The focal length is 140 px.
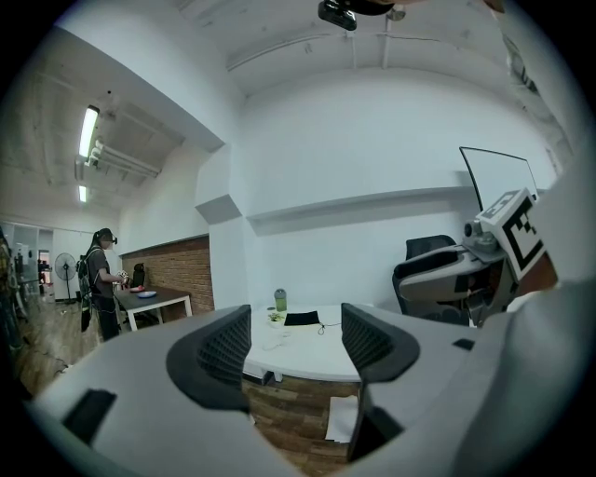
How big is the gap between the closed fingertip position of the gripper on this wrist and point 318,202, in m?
0.86

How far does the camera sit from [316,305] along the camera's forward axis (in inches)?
39.36

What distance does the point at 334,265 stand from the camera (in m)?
1.00

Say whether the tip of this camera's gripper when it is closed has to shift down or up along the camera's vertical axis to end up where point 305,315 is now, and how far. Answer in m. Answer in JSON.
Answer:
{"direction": "down", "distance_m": 0.431}

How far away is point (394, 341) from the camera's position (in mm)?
41

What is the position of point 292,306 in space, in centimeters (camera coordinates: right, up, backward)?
(-3.1, -51.8, -97.1)

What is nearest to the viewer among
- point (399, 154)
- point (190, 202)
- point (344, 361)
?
point (344, 361)

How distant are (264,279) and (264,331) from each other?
52.8 centimetres

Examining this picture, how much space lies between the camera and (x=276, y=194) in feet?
3.29

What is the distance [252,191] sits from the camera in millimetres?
1063

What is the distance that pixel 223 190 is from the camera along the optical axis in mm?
939

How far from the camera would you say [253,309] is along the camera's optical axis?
0.99m

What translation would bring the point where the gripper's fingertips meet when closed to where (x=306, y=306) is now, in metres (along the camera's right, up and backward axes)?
(0.063, -0.456, -0.859)

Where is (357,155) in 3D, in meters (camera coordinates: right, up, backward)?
(0.414, 0.564, -0.849)

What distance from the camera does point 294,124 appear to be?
1011mm

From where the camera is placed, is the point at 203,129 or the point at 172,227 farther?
the point at 172,227

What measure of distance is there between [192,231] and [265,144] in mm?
1173

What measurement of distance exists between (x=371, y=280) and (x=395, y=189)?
64.1 centimetres

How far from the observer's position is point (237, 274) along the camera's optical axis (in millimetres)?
1023

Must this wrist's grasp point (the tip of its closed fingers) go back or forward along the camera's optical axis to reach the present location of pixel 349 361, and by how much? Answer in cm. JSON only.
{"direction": "forward", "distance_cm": 26.8}

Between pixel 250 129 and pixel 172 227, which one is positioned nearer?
pixel 250 129

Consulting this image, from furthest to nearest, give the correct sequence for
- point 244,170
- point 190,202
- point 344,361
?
1. point 190,202
2. point 244,170
3. point 344,361

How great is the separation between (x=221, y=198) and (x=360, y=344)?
3.682ft

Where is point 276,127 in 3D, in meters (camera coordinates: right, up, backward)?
(-0.188, 0.980, -1.064)

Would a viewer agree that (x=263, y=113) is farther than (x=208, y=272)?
No

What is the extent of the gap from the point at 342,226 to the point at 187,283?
1.94m

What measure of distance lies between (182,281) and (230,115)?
2079mm
